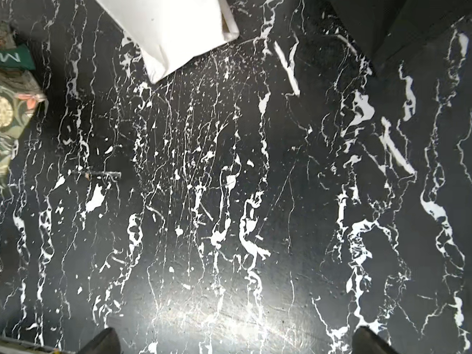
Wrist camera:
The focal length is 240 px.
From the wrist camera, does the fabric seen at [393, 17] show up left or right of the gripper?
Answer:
That's right.
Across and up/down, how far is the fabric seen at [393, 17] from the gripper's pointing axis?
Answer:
Go 15.6 cm to the right and 13.6 cm up.
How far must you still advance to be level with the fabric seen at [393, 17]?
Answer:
That'd be 23.4 cm.
